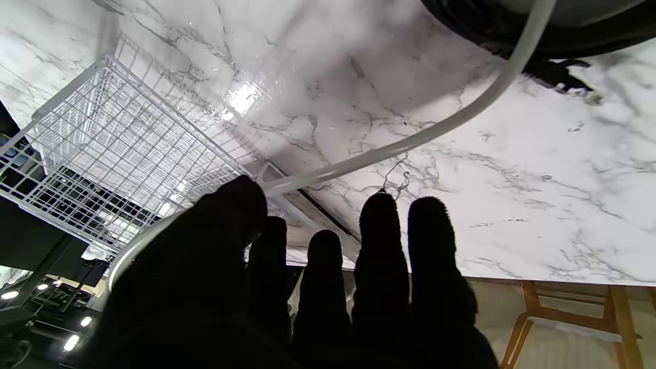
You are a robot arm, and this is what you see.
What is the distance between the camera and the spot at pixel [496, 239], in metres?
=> 0.304
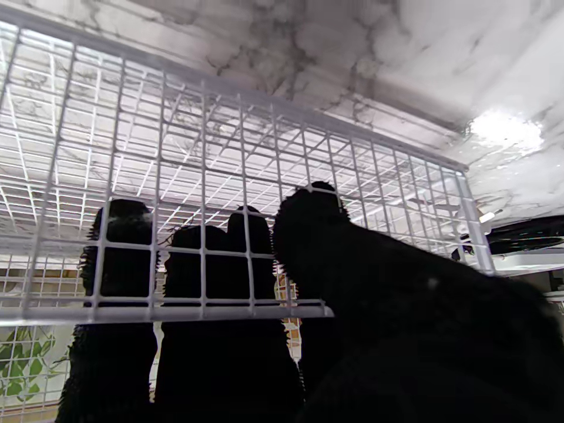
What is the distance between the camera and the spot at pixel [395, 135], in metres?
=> 0.193
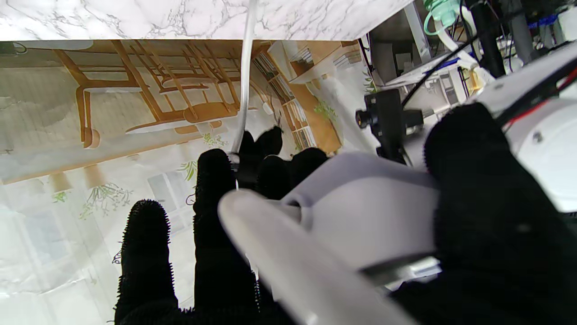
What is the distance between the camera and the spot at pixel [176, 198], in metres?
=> 0.607
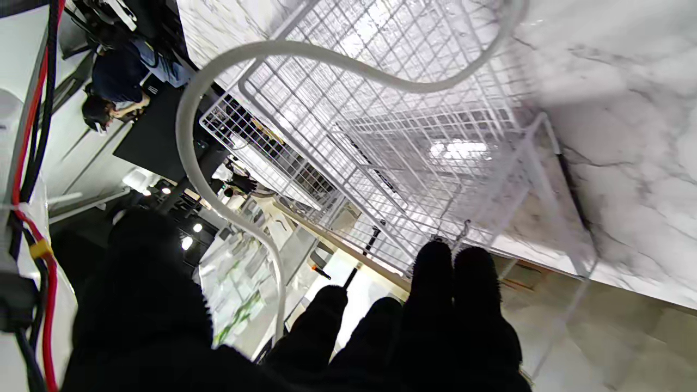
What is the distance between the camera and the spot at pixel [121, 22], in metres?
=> 1.621
